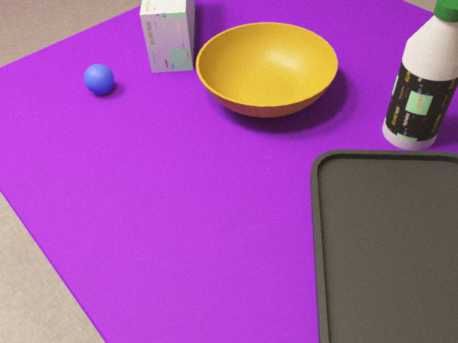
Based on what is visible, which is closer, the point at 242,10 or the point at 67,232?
the point at 67,232

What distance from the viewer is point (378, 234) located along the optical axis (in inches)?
17.73

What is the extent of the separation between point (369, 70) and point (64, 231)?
0.448 m

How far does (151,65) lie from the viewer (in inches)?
25.10

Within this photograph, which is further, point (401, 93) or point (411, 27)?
point (411, 27)

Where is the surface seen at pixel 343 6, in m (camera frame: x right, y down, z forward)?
(0.188, -0.273, 0.744)

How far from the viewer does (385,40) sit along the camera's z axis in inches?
26.56

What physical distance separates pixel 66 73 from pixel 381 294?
514mm

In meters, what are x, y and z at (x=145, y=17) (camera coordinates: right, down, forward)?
(-0.107, -0.198, 0.582)

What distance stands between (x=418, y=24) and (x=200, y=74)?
0.375 metres

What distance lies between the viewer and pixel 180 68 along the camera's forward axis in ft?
2.109

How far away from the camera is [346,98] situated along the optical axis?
591 millimetres

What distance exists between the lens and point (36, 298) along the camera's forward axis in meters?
1.375

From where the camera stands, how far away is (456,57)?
0.435 m

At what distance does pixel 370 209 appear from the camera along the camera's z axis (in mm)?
471

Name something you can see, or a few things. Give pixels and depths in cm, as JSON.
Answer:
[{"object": "ball", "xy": [99, 78], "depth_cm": 59.2}]

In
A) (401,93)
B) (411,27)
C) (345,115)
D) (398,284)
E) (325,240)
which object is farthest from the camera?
(411,27)

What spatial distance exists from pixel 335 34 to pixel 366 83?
0.402 ft
